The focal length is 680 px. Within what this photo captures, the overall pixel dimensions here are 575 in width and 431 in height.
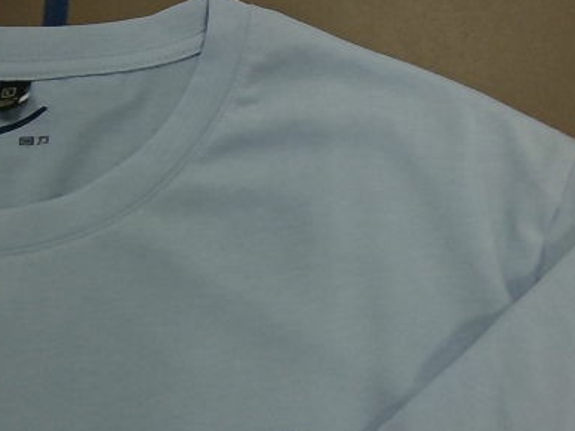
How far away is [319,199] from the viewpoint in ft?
0.913

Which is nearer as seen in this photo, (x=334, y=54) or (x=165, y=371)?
(x=165, y=371)

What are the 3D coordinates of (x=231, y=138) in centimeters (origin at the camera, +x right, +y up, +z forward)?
(-2.3, 3.2, 28.2)

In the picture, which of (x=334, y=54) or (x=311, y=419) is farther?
(x=334, y=54)

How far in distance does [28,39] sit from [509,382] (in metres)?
0.239

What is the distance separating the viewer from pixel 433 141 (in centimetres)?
28.6

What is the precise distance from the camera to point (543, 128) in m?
0.287

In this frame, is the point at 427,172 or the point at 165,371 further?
the point at 427,172

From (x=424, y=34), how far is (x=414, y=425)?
16.2 centimetres

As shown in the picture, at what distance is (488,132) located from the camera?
0.940 ft

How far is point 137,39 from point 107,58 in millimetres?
15

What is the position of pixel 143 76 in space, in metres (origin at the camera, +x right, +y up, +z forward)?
(-0.061, 0.059, 0.285)

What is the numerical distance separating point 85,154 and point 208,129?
51 millimetres

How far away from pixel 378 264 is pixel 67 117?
5.51 inches

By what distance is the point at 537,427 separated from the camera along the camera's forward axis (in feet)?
0.873

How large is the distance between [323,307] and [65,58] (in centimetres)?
14.9

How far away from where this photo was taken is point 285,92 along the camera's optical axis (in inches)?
11.30

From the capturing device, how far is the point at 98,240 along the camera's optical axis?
270 millimetres

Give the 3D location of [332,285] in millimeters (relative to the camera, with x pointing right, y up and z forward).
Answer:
(18, -27, 272)

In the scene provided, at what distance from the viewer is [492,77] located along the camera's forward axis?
0.967 ft

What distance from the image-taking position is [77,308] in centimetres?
26.4
